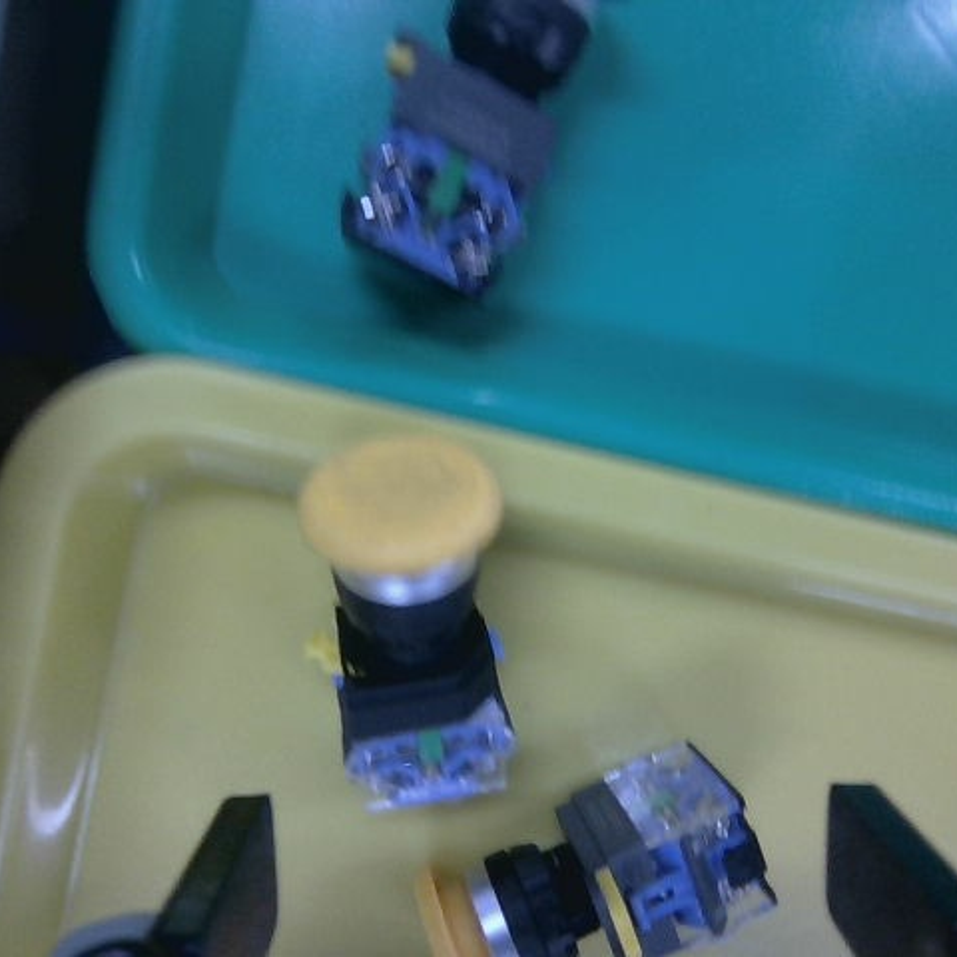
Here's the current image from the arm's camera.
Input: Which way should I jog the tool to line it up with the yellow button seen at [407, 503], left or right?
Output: Should be left.
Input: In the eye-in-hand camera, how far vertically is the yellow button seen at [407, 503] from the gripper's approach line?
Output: Move 2.0in up.
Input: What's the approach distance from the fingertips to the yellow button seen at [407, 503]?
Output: Close to 0.7in.
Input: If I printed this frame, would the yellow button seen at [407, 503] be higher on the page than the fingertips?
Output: Yes.
